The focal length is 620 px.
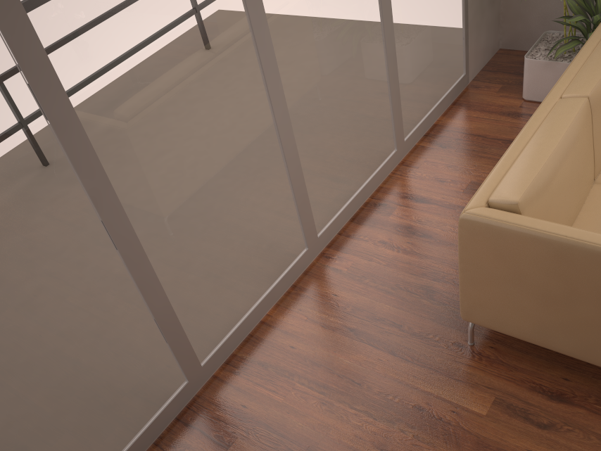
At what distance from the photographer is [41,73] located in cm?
198

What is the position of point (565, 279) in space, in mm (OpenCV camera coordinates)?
(989, 203, 2321)

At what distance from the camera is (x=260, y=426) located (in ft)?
9.13

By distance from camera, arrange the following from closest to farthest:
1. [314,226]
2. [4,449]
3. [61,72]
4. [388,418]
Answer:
[61,72] < [4,449] < [388,418] < [314,226]

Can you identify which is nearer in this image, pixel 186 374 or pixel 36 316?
pixel 36 316

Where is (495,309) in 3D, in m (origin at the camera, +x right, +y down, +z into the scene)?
(0.84, 0.36, 2.64)

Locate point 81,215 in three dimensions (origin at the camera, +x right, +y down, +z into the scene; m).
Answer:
(-0.78, -0.03, 2.22)

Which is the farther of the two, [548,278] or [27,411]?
[548,278]

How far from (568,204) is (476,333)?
731mm

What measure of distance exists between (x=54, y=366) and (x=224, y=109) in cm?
125

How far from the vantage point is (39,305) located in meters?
2.16

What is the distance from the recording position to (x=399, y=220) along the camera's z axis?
371 cm

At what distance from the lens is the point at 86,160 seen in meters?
2.18

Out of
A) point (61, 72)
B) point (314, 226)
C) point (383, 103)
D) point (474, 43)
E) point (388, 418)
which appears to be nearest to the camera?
point (61, 72)

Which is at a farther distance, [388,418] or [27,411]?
[388,418]

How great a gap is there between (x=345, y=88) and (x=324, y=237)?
83 centimetres

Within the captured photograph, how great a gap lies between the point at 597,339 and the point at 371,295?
1.17 meters

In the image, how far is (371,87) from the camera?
143 inches

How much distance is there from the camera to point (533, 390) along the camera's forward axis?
2660 millimetres

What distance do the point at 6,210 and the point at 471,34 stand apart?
11.9 ft

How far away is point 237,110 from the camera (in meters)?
2.76

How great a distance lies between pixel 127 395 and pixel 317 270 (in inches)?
52.0

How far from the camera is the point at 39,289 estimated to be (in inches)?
84.5
